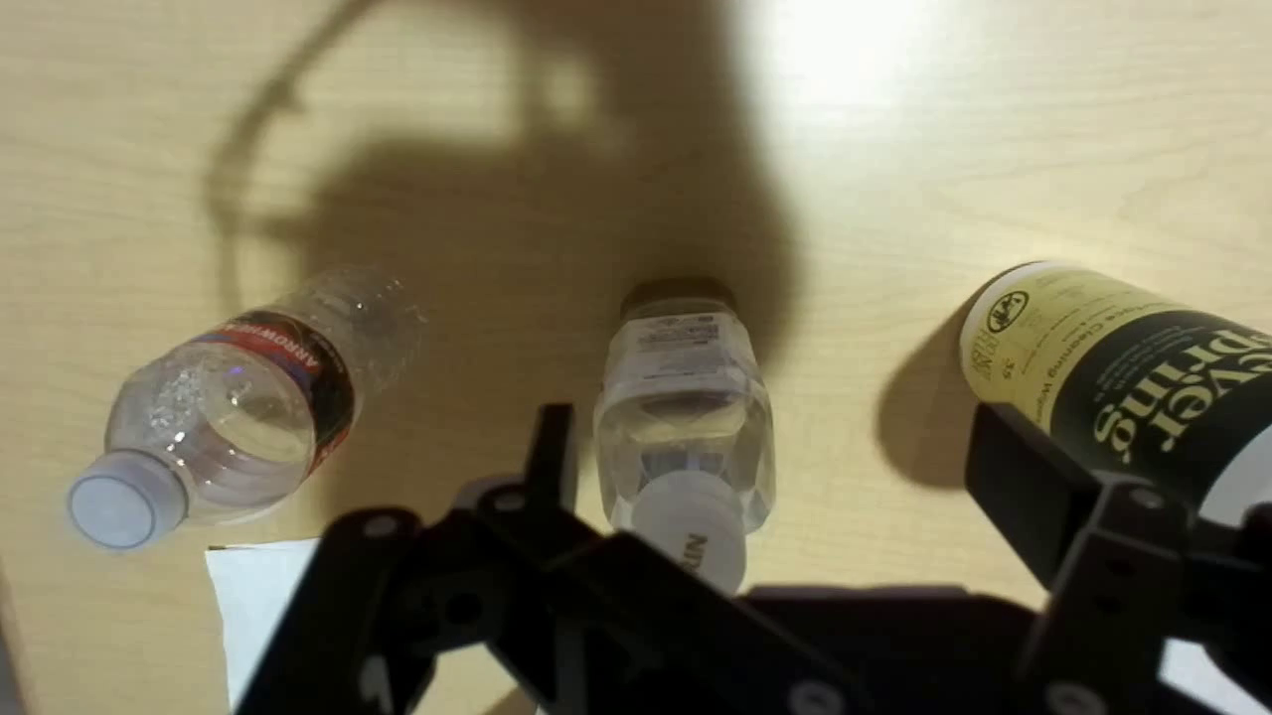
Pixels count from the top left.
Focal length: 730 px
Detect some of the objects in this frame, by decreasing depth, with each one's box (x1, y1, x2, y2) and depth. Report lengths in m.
white paper: [205, 539, 318, 709], 0.447 m
plastic water bottle: [68, 268, 422, 549], 0.231 m
plastic water bottle: [594, 279, 775, 592], 0.219 m

